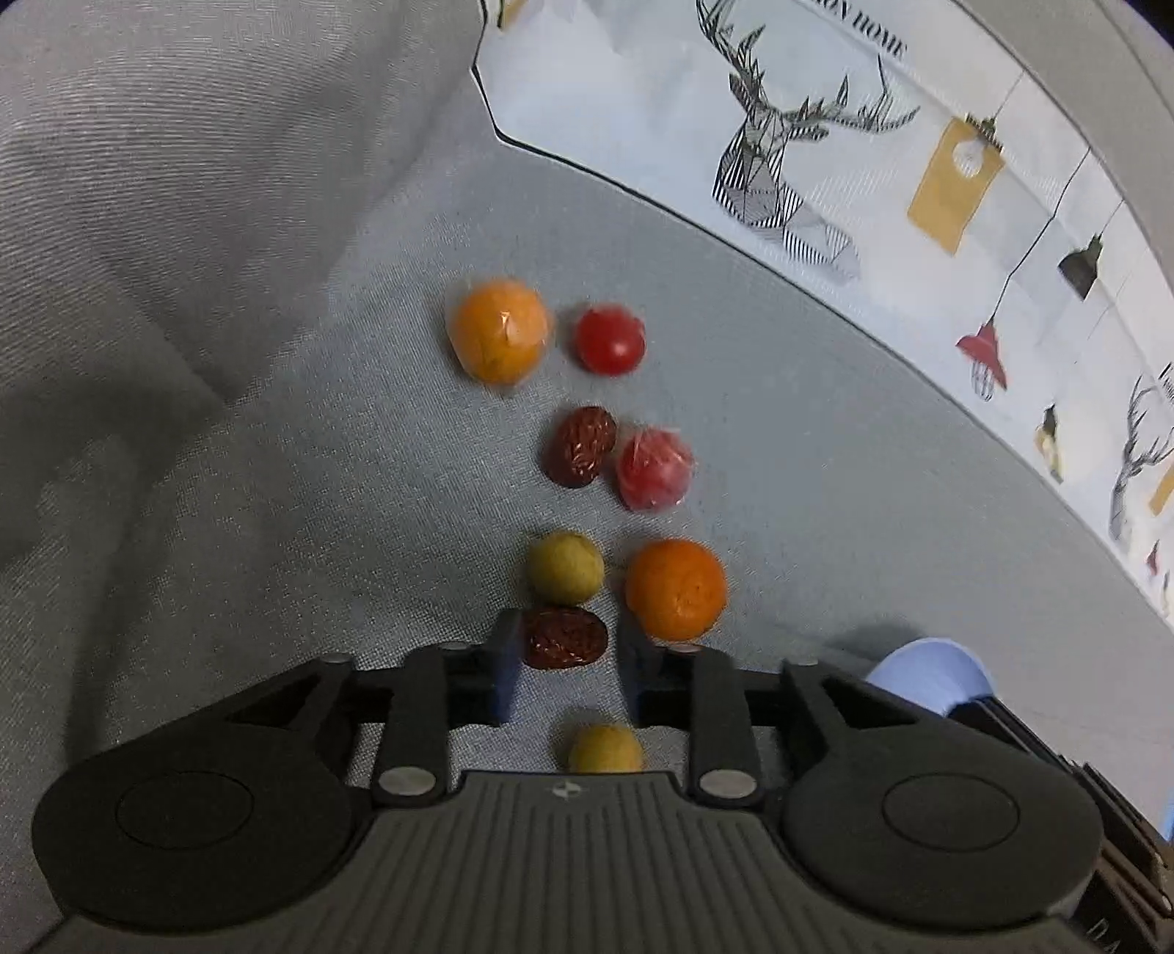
What's the red tomato's width? I need it in m. Reply in plain English. Looks like 0.031 m.
What width must the gripper clear to close on the wrapped red fruit? I need it in m. Reply in plain English. I'd put it at 0.029 m.
Depth to the wrapped red fruit, please. I need it in m. Reply in plain English. About 0.199 m from the camera.
